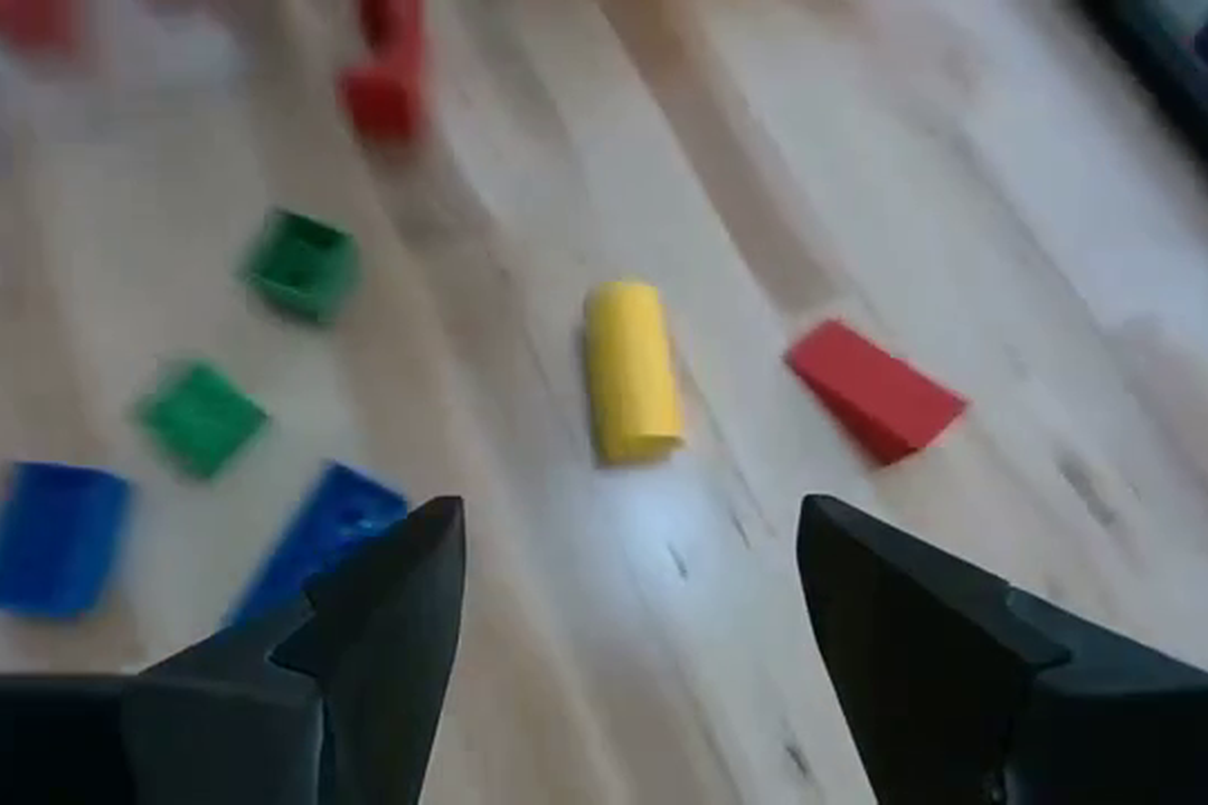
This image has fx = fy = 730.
The depth of the red block at <891, 405> is 10.7 inches.
The depth of the green block at <200, 417> is 10.1 inches.
The physical width of the green block at <200, 417> comes out to 1.4 inches.
The width of the red block at <891, 405> is 1.3 inches.
